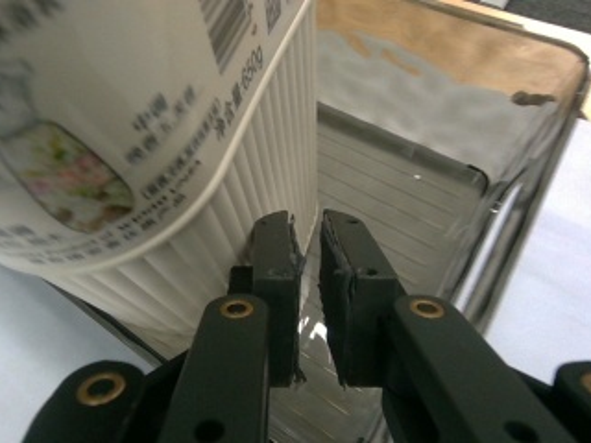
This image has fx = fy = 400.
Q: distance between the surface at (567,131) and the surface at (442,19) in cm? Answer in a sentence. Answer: Going straight from the surface at (567,131) to the surface at (442,19) covers 6.3 cm.
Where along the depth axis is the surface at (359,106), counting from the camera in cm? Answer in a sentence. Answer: The surface at (359,106) lies at roughly 21.4 cm from the camera.
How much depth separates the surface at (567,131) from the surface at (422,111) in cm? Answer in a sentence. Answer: Along the optical axis, the surface at (422,111) is offset behind the surface at (567,131) by 7.1 cm.
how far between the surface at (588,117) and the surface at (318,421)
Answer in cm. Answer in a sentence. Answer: A string stretched from the surface at (588,117) to the surface at (318,421) would measure 22.8 cm.
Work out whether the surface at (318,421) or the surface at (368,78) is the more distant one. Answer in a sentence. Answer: Depth comparison of the surface at (318,421) and the surface at (368,78): the farther is the surface at (368,78).
